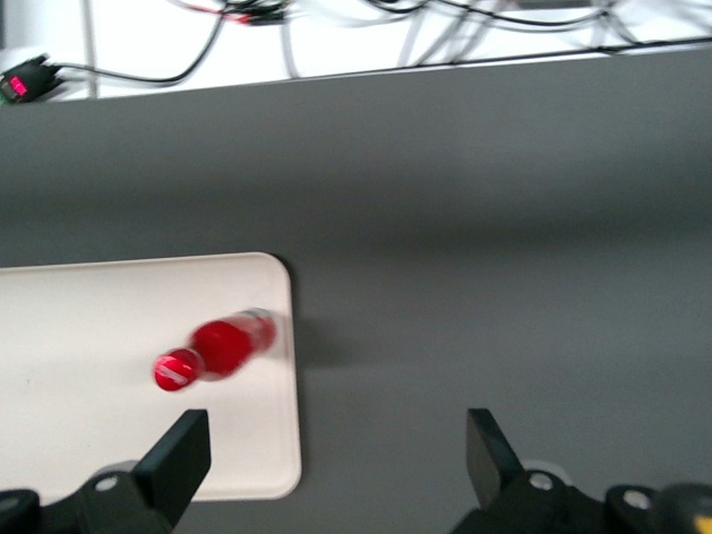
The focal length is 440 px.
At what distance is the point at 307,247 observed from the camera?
0.479 meters

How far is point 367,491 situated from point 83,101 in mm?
539

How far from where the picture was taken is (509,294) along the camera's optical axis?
46.8 centimetres

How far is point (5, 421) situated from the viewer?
1.622 ft

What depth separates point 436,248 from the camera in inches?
18.56

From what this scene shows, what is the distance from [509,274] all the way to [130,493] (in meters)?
0.431

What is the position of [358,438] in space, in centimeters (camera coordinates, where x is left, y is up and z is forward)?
(-0.3, -18.8, 47.6)

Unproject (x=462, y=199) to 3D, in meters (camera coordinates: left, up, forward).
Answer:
(-0.115, 0.073, 0.470)

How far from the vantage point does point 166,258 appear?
1.586 ft

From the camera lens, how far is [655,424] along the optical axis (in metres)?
0.460

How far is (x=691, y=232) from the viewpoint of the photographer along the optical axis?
45.9 centimetres

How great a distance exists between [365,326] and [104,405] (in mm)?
307

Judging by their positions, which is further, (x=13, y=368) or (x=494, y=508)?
(x=13, y=368)

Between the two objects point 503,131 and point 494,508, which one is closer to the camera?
point 494,508

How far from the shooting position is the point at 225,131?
48.3 cm

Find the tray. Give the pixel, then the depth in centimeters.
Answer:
(95, 334), 49.0 centimeters

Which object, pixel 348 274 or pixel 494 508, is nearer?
pixel 494 508

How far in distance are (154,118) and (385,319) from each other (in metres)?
0.341
